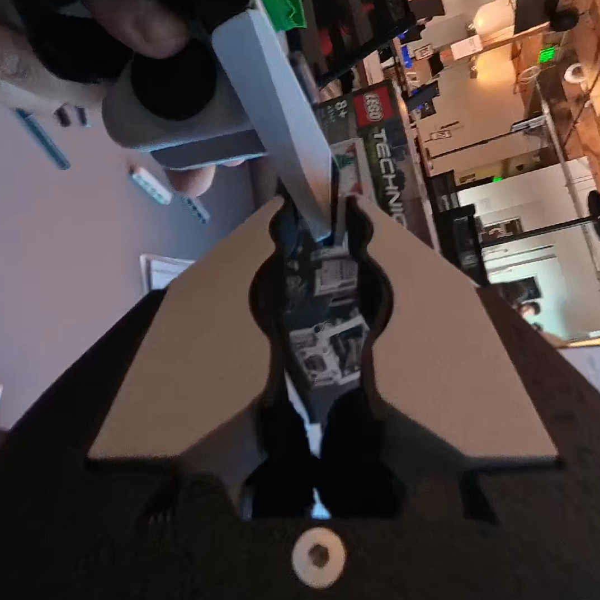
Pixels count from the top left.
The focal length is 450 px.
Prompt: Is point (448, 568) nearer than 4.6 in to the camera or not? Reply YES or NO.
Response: YES

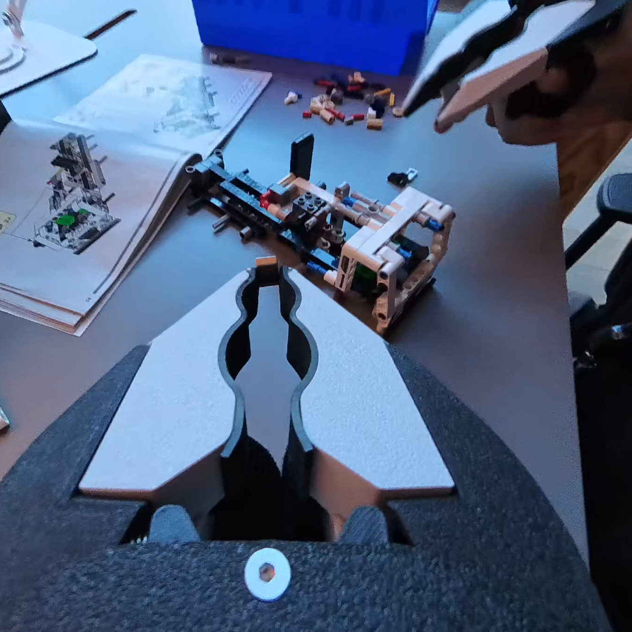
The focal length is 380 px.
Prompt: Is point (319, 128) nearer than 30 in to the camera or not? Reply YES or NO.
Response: YES

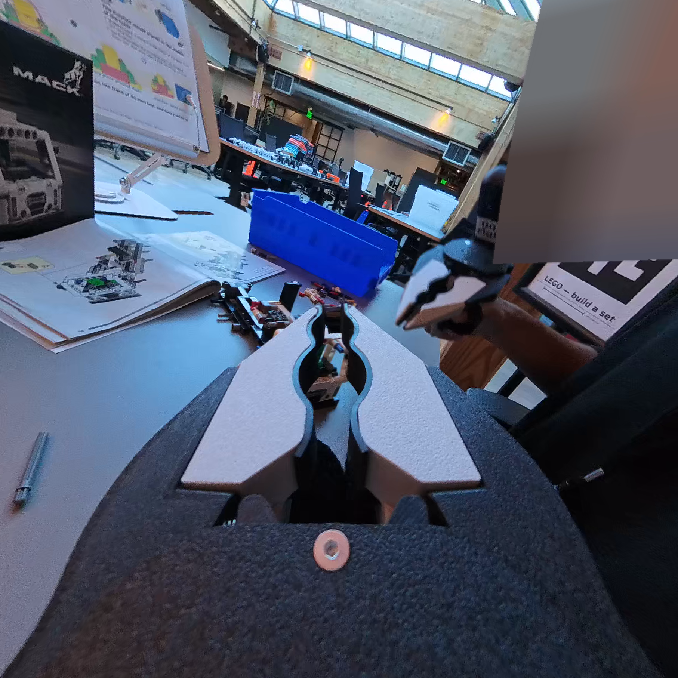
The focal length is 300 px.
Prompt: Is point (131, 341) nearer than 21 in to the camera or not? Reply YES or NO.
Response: YES

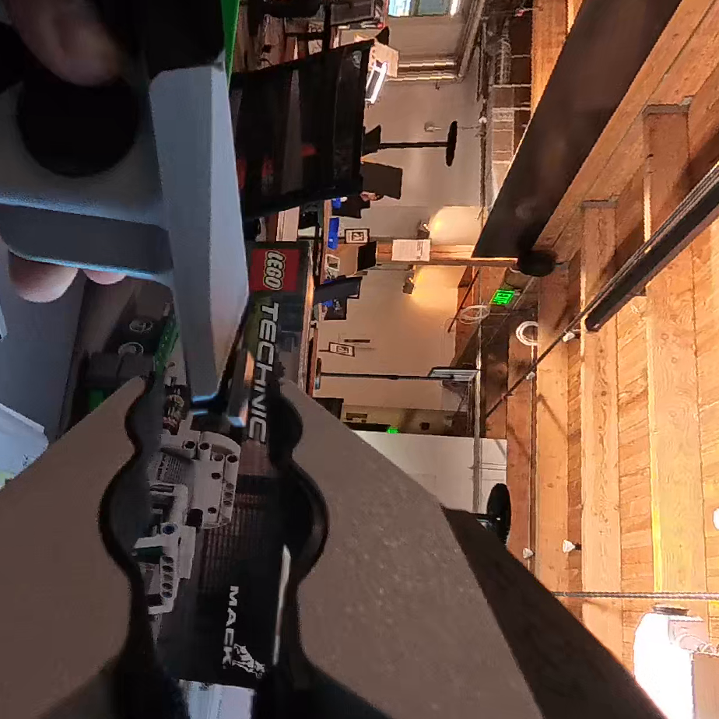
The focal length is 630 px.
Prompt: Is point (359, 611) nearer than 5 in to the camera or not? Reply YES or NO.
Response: YES

